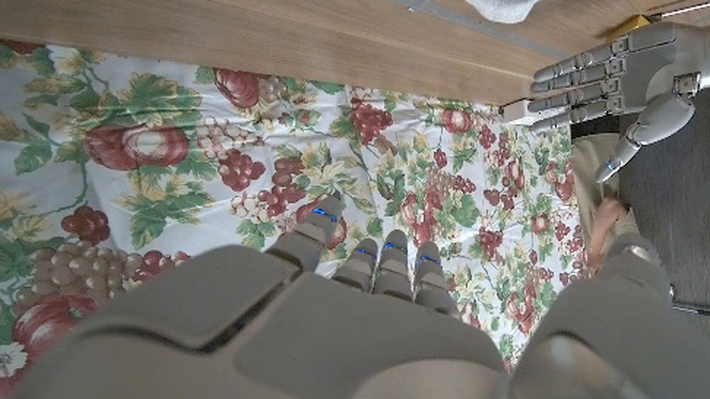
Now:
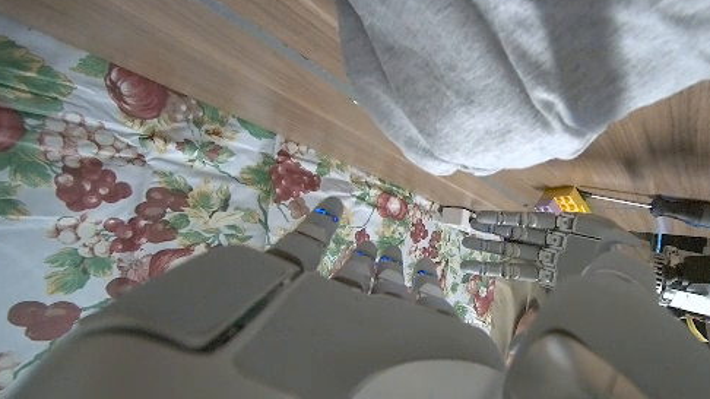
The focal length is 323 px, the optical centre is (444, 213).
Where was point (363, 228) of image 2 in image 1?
[438, 148]
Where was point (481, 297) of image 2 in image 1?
[561, 184]
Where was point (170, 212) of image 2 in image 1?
[294, 176]
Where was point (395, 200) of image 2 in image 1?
[457, 114]
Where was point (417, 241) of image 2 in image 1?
[488, 147]
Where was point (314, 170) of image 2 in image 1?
[383, 107]
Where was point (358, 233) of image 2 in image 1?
[435, 153]
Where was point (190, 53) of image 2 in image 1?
[271, 24]
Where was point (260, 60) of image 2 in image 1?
[326, 2]
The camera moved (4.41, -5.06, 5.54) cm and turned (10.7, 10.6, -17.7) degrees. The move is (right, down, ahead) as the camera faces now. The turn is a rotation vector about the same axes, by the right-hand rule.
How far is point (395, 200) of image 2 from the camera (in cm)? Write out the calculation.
Match in image 1: (457, 114)
Lens distortion: small, but non-square pixels can throw off triangulation
Estimated depth: about 76.3 cm
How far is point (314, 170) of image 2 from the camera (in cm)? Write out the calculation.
Match in image 1: (383, 107)
Lens distortion: small, but non-square pixels can throw off triangulation
Estimated depth: about 59.1 cm
